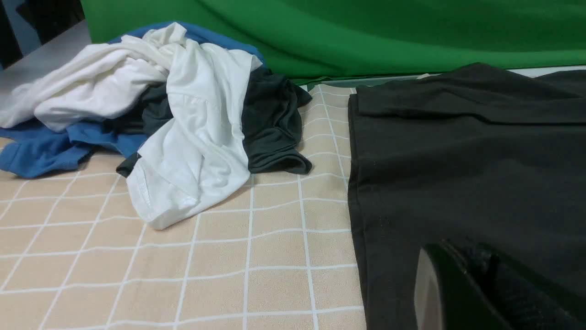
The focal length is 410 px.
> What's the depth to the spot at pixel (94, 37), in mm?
around 642 mm
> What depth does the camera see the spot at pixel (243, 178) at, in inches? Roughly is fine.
around 16 in
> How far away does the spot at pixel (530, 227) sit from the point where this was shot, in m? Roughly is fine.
around 0.35 m
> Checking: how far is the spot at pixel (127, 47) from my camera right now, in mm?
around 505 mm
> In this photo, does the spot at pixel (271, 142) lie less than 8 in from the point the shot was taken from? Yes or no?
no
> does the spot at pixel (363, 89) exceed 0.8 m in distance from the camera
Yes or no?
no
